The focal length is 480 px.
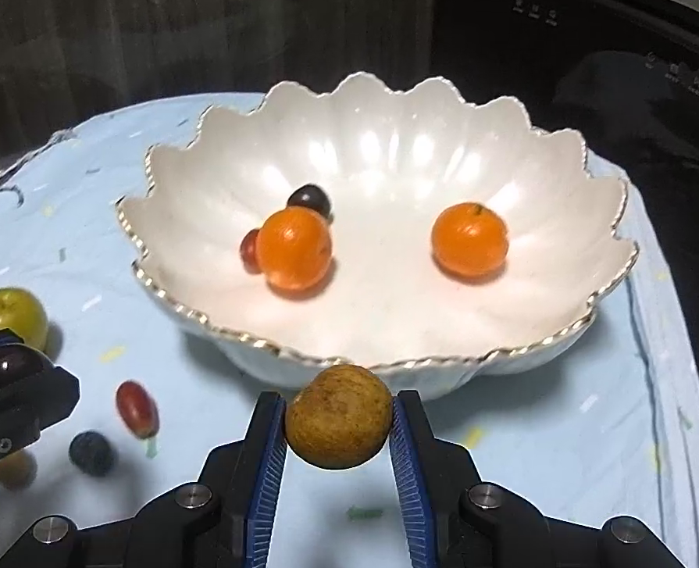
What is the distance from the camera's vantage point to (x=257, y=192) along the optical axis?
333mm

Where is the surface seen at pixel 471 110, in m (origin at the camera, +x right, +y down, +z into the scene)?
(0.093, -0.131, 0.339)

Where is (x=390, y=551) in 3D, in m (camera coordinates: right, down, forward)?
(0.017, 0.106, 0.170)

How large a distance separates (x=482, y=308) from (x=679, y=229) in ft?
0.939

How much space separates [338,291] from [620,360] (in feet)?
0.540

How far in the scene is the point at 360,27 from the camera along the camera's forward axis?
63.3 centimetres

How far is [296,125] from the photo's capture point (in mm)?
351

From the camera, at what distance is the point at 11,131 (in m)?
0.499

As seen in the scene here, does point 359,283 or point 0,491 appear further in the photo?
point 359,283

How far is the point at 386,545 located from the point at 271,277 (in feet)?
0.486

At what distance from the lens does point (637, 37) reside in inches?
13.73

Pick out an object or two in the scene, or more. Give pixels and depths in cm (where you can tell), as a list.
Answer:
- dark grape (312,200)
- white scalloped bowl (565,206): 27.4 cm
- blueberry (93,454): 18.5 cm
- brown round fruit (339,417): 10.5 cm
- red grape tomato (137,407): 20.5 cm

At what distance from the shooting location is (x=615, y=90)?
1.315 ft

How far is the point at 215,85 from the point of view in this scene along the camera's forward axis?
0.602m

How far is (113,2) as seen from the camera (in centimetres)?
46.3

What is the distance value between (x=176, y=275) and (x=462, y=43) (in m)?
0.539

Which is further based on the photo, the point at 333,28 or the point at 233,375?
the point at 333,28

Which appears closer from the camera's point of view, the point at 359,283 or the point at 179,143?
the point at 359,283
